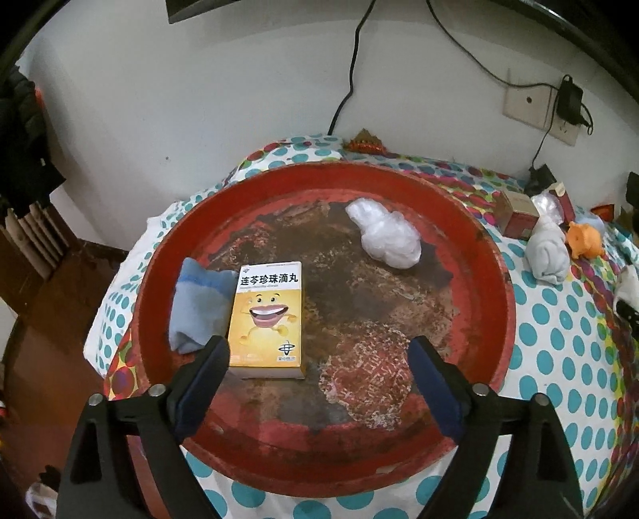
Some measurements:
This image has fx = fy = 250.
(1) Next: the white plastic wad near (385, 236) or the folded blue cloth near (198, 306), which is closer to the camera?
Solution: The folded blue cloth is the nearer one.
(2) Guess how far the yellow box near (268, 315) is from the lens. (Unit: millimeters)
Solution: I'd estimate 167 mm.
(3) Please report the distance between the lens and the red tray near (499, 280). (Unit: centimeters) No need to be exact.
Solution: 16 cm.
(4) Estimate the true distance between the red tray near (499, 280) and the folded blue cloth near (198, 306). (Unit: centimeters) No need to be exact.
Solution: Estimated: 24 cm.
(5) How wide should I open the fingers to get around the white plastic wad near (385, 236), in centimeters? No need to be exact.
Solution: I'd say 5 cm.
